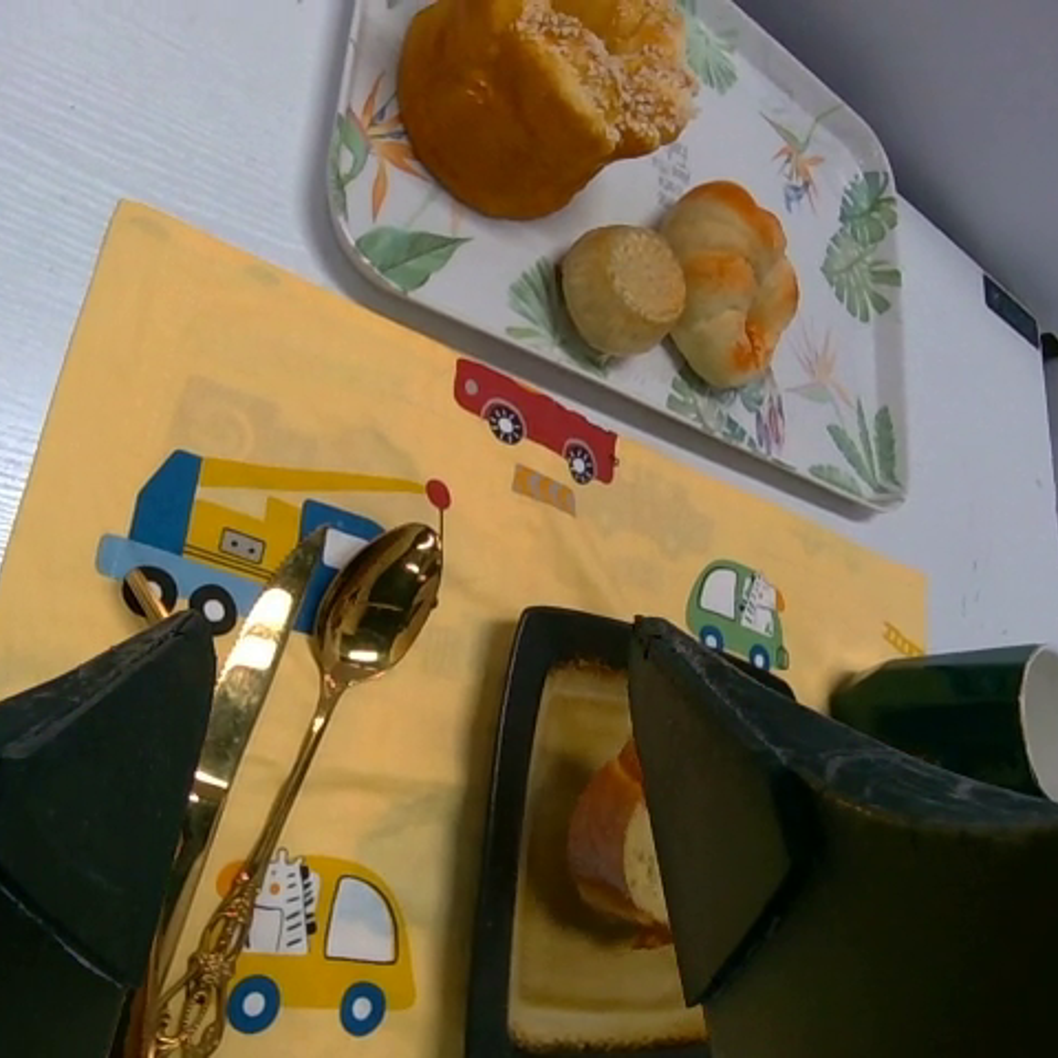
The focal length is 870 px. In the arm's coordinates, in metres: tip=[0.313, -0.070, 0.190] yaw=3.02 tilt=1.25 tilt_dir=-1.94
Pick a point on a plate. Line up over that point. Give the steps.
Plate: at (521, 882)
Where the gripper would land: (117, 703)
Offset right in the image ≈ 0.160 m
Offset up in the image ≈ -0.063 m
Image right, in the arm's axes = (cos(yaw), sin(yaw)) = (cos(3.02), sin(3.02)) = (-0.993, 0.121)
Image up, in the arm's axes = (-sin(yaw), cos(yaw)) = (-0.121, -0.993)
Move = offset right * image right + offset up * image up = 0.160 * (-0.993, 0.121) + (-0.063) * (-0.121, -0.993) = (-0.151, 0.082) m
Goal = tip + move = (0.313, -0.070) + (-0.151, 0.082) = (0.162, 0.012) m
Distance to move = sqrt((-0.151)^2 + 0.082^2) = 0.172 m
Lined up before the move (within 0.02 m)? 0.172 >= 0.02, so no
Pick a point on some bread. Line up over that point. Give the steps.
Bread: at (609, 849)
Where the gripper would land: (117, 703)
Offset right in the image ≈ 0.175 m
Offset up in the image ≈ -0.049 m
Image right, in the arm's axes = (cos(yaw), sin(yaw)) = (cos(3.02), sin(3.02)) = (-0.993, 0.121)
Image up, in the arm's axes = (-sin(yaw), cos(yaw)) = (-0.121, -0.993)
Move = offset right * image right + offset up * image up = 0.175 * (-0.993, 0.121) + (-0.049) * (-0.121, -0.993) = (-0.168, 0.070) m
Goal = tip + move = (0.313, -0.070) + (-0.168, 0.070) = (0.145, 0.000) m
Distance to move = sqrt((-0.168)^2 + 0.070^2) = 0.182 m
Lined up before the move (within 0.02 m)? 0.182 >= 0.02, so no
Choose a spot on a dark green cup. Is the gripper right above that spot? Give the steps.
Dark green cup: at (984, 717)
Where the gripper would land: (117, 703)
Offset right in the image ≈ 0.395 m
Offset up in the image ≈ 0.008 m
Image right, in the arm's axes = (cos(yaw), sin(yaw)) = (cos(3.02), sin(3.02)) = (-0.993, 0.121)
Image up, in the arm's axes = (-sin(yaw), cos(yaw)) = (-0.121, -0.993)
Move = offset right * image right + offset up * image up = 0.395 * (-0.993, 0.121) + 0.008 * (-0.121, -0.993) = (-0.393, 0.040) m
Goal = tip + move = (0.313, -0.070) + (-0.393, 0.040) = (-0.080, -0.030) m
Distance to move = sqrt((-0.393)^2 + 0.040^2) = 0.395 m
Lined up (within 0.02 m)? 0.395 >= 0.02, so no
